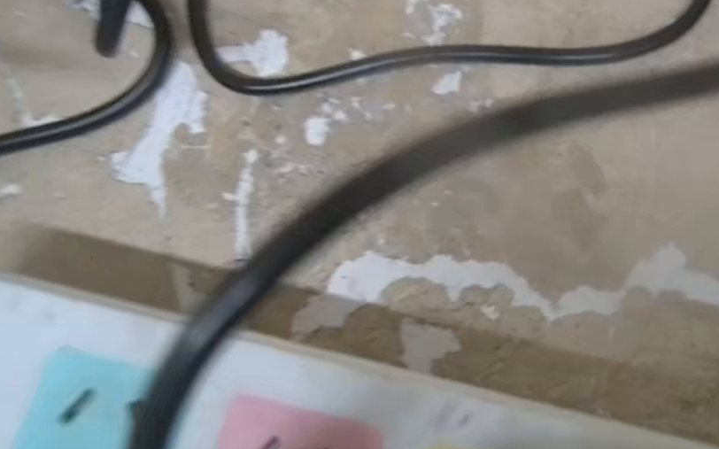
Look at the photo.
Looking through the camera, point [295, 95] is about 17.7 cm away.
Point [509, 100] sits 16.3 cm from the camera.
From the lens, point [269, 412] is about 12.5 cm away.
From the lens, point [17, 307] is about 14.6 cm away.
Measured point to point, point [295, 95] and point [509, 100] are 6.1 cm apart.
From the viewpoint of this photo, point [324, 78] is 17.4 cm away.
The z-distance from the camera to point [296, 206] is 16.9 cm.
